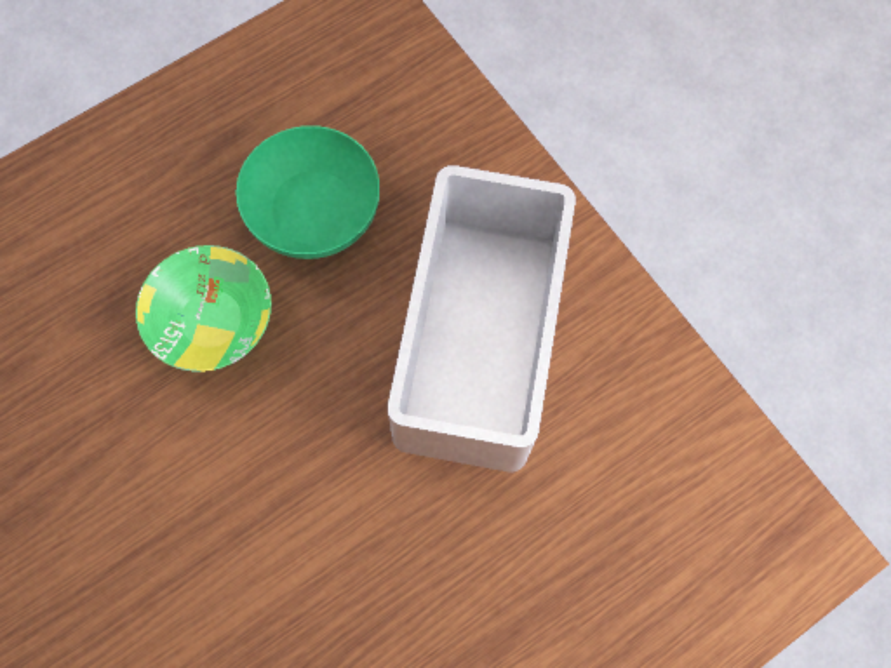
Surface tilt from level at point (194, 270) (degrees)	44 degrees
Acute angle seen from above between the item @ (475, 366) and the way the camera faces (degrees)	8 degrees
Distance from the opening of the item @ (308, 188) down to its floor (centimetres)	3.0 cm
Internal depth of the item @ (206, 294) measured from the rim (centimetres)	2.4 cm
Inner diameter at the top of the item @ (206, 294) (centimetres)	9.3 cm
